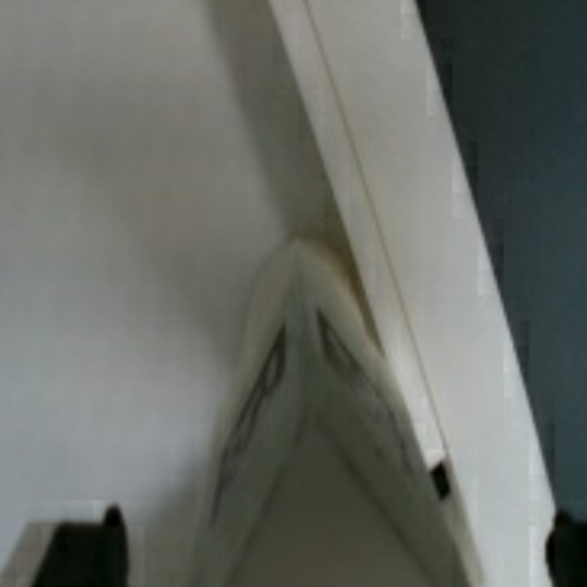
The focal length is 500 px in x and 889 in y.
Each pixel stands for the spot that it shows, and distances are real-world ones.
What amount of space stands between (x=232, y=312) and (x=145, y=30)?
0.049m

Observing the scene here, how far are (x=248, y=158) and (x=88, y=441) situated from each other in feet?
0.221

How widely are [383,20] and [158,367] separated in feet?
0.275

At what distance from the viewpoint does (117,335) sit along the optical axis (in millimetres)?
148

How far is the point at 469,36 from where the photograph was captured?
0.466ft

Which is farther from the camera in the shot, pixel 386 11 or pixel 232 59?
pixel 232 59

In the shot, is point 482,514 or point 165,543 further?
point 165,543

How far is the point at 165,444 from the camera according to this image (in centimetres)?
15.2

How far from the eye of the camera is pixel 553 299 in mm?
152

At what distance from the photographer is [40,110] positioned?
0.461 feet

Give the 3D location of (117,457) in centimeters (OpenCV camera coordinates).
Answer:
(-5.3, 2.7, 15.3)

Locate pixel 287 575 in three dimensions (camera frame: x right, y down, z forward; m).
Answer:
(-0.001, 0.020, 0.065)

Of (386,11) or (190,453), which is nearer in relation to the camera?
(386,11)

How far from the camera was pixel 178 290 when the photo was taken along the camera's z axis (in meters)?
0.147

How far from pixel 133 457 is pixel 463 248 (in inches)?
3.93

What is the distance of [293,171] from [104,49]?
5.4 cm

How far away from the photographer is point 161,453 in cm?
15.2

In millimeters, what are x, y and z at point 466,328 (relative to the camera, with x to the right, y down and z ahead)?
(43, 5, 124)

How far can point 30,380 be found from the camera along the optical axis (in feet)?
0.491

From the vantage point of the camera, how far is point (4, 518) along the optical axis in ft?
0.507

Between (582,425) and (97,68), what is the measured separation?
0.510 feet
